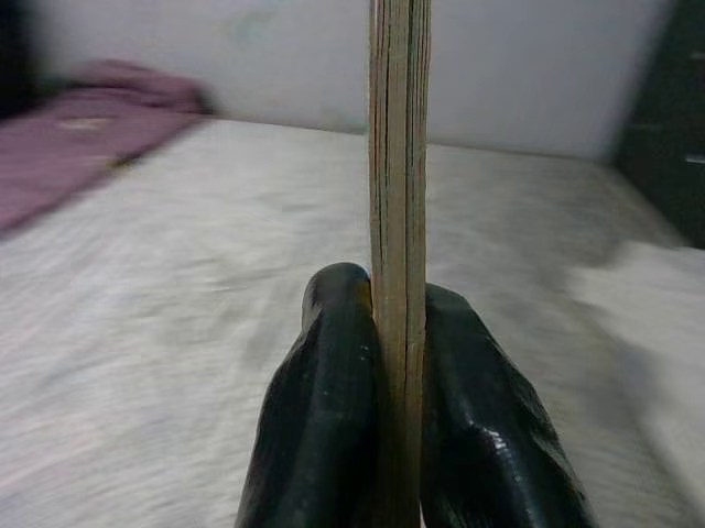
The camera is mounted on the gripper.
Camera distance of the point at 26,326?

621 millimeters

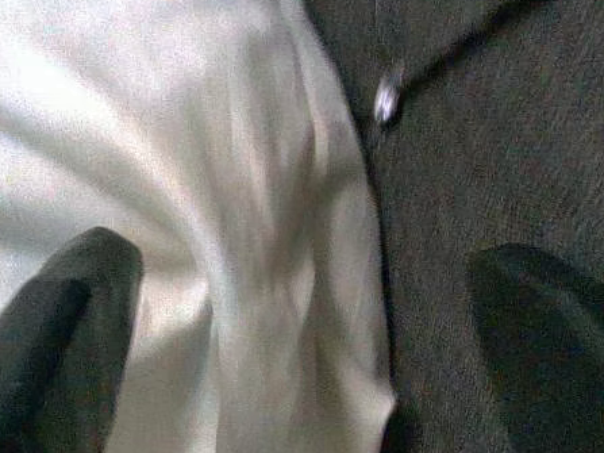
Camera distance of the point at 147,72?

137 millimeters

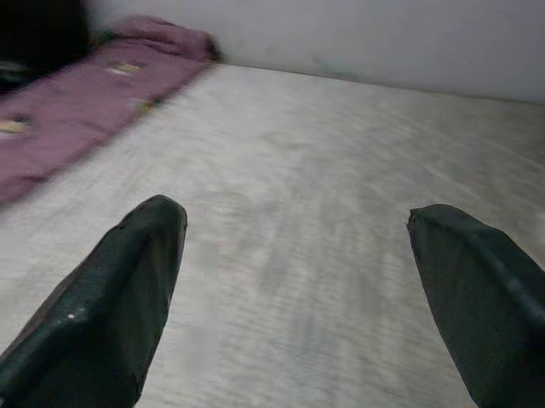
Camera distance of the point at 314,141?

938 millimeters

